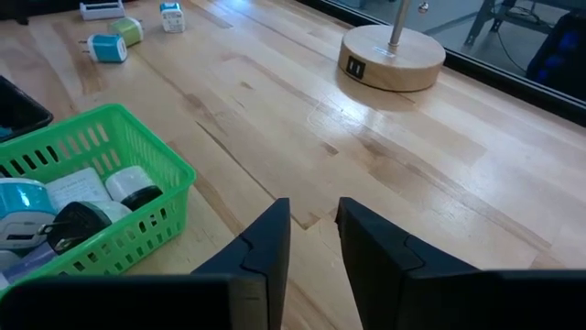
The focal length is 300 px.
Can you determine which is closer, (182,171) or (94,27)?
(182,171)

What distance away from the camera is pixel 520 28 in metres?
2.66

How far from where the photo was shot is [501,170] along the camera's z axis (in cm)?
29.0

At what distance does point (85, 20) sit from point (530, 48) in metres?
3.22

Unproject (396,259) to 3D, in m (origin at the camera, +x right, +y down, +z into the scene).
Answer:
(0.022, 0.020, 0.063)

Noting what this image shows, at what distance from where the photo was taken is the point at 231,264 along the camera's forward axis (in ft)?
0.20

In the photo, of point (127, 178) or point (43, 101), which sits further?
point (43, 101)

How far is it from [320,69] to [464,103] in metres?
0.19

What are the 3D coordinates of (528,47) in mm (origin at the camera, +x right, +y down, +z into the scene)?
(2040, -991, 2538)

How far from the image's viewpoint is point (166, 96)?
0.34 m

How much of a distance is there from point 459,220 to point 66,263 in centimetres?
26.7

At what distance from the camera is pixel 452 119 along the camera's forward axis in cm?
34.7

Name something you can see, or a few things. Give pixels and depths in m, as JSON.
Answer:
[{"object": "black-topped roll", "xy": [135, 191], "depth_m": 0.204}, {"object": "white block", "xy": [79, 187], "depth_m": 0.209}, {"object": "teal block", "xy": [19, 199], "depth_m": 0.173}]

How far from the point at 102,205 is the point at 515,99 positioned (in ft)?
1.56

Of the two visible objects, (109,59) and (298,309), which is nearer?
(298,309)

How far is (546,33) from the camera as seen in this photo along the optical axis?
7.925 ft

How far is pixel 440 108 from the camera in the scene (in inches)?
14.29

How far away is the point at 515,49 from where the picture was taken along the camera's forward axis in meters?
2.60
